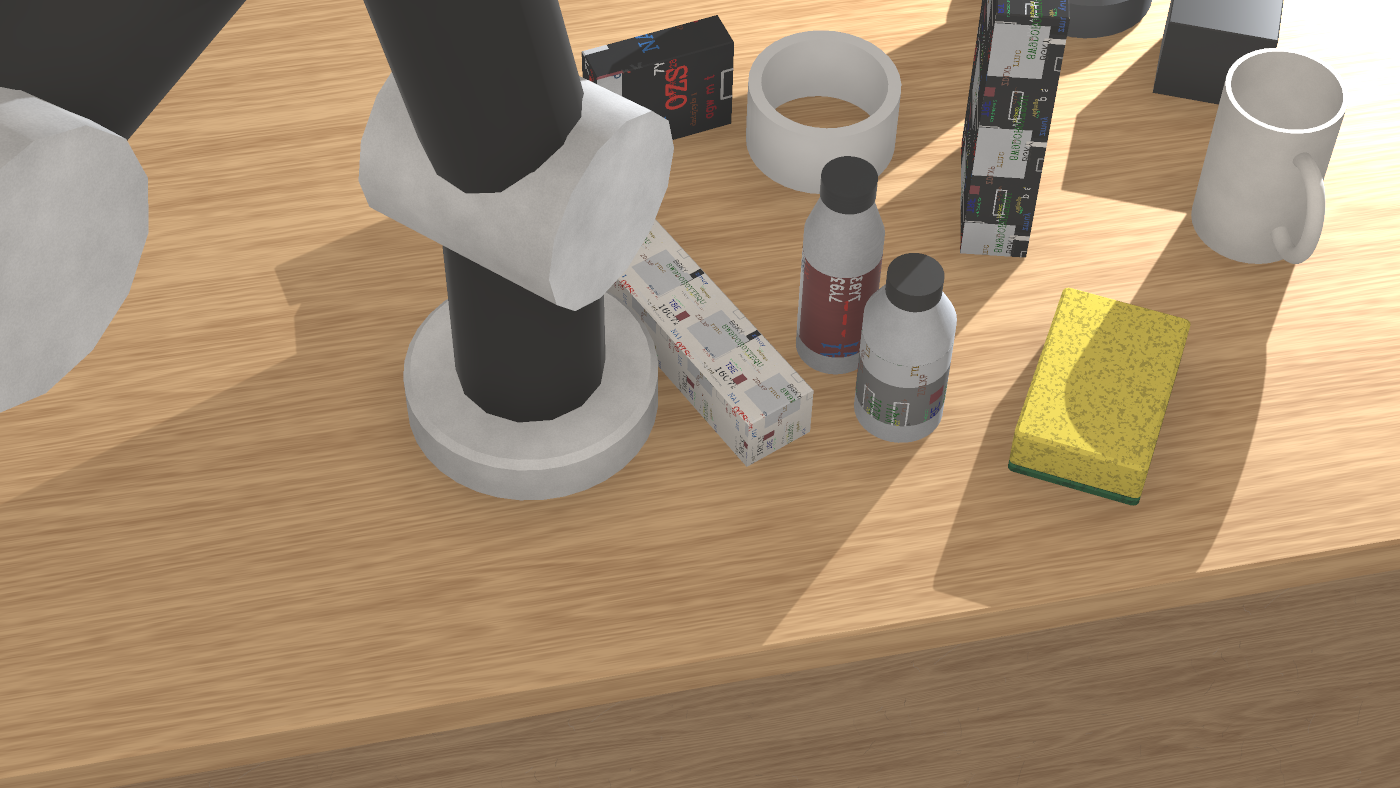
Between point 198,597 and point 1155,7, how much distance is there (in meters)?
0.723

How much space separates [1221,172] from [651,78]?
1.102ft

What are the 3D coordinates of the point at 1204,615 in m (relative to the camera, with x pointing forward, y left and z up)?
(2.024, -0.434, -0.191)

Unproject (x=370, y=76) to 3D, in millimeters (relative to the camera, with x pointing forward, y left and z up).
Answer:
(1472, 206, 199)

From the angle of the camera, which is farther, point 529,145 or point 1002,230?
point 1002,230

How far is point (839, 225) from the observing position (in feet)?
4.074

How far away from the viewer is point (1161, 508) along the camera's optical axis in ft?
4.178

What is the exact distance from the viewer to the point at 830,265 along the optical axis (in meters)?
1.258

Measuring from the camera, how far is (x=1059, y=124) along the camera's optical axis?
1455 mm

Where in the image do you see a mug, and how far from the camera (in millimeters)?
[1266,164], 1322 millimeters

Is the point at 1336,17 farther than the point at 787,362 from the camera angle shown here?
Yes

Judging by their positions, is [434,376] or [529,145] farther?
[434,376]

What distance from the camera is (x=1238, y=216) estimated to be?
1360 mm

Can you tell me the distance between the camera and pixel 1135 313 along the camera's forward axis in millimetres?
1315

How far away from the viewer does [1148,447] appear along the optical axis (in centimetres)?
125.6

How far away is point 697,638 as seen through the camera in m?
1.218

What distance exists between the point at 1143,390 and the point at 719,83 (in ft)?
1.069

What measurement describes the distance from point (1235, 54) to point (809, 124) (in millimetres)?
262
